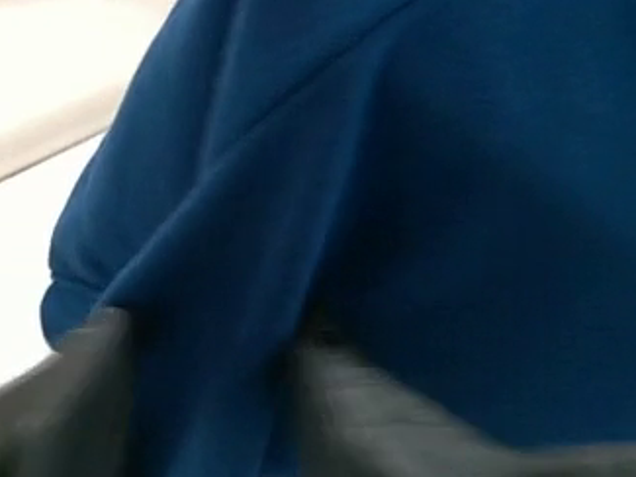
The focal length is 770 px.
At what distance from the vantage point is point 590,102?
12.9cm

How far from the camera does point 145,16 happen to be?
2.373 ft

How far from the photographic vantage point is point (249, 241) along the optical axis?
137 mm

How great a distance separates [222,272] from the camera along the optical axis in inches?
5.45

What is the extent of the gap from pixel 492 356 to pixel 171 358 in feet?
0.19

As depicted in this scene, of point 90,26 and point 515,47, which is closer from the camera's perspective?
point 515,47

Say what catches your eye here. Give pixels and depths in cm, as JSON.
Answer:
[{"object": "blue cloth", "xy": [525, 90], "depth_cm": 12.8}]

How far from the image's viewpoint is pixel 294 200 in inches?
5.25

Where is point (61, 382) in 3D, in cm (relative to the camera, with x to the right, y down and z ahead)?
(-3.4, 1.9, 9.9)

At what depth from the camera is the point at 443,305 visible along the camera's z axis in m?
0.14

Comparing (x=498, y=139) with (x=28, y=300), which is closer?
(x=498, y=139)

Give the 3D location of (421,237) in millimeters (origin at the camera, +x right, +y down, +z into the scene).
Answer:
(18, 0, 140)

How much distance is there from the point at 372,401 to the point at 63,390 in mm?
40

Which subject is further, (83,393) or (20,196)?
(20,196)

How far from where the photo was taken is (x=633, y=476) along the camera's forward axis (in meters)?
0.04

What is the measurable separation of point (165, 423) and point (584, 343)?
78 millimetres

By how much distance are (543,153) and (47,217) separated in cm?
56.8

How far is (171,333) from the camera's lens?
14.2cm
